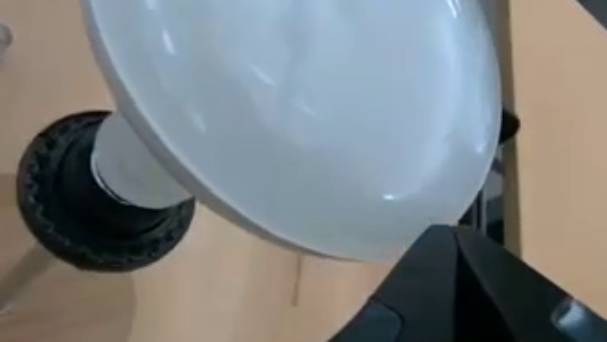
Comparing the black socket seen at (94, 202) and the surface at (438, 159), the more distant object is the black socket seen at (94, 202).
Judging by eye, the surface at (521, 252) is 23.3 inches from the camera.
Looking through the camera, the surface at (416, 159) is about 4.8 inches away.
The black socket seen at (94, 202) and the surface at (388, 314) are 5.6 inches apart.
Between the surface at (510, 236) and the surface at (474, 256), the one that lies farther from the camera is the surface at (510, 236).
